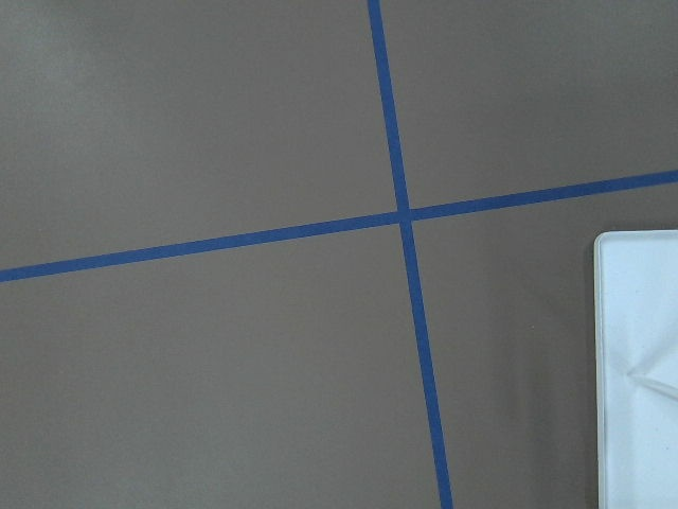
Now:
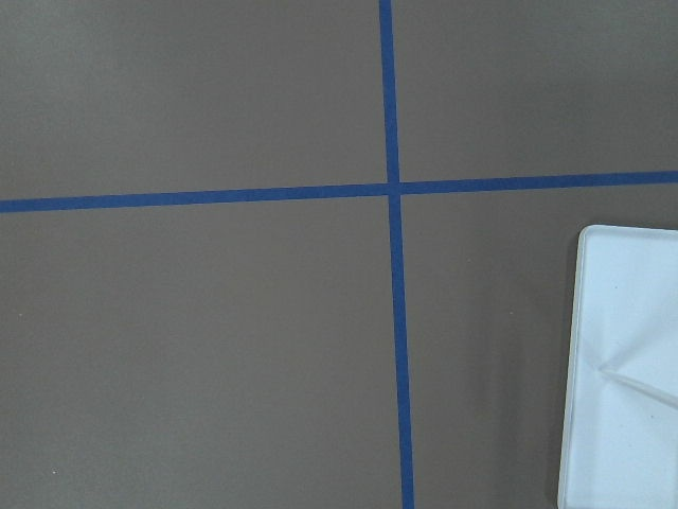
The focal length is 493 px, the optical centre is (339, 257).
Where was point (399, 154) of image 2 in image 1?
[407, 181]
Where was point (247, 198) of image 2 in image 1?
[263, 240]
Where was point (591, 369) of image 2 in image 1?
[620, 375]
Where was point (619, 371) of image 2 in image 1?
[648, 375]
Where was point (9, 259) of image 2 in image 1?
[45, 319]
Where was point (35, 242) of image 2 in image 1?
[68, 301]
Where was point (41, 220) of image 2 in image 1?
[72, 279]
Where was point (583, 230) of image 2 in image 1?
[597, 238]
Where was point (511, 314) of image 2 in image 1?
[533, 328]
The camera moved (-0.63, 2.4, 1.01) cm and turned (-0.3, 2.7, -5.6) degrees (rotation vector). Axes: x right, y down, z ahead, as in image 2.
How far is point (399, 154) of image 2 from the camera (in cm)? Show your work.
In image 1: (407, 181)
Lens distortion: small
With the camera's turn undone = (407, 181) rotated by (0.3, -2.7, 5.6) degrees = (391, 185)
Shift in y = 185 - 154 = 31 px
Pixels from centre = 185 - 257 = -72 px
Depth = (focal length * move down - pixels from centre * move ahead) / shift = (493 * 2.4 - (-72) * 1.01) / 31 = (1183.2 - (-72.72)) / 31 = 1255.92 / 31 = 40.5 cm
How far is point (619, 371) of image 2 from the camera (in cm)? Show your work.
In image 1: (648, 375)
Lens distortion: small
With the camera's turn undone = (648, 375) rotated by (0.3, -2.7, 5.6) degrees = (604, 397)
Shift in y = 397 - 371 = 26 px
Pixels from centre = 397 - 257 = 140 px
Depth = (focal length * move down - pixels from centre * move ahead) / shift = (493 * 2.4 - 140 * 1.01) / 26 = (1183.2 - 141.4) / 26 = 1041.8 / 26 = 40.1 cm
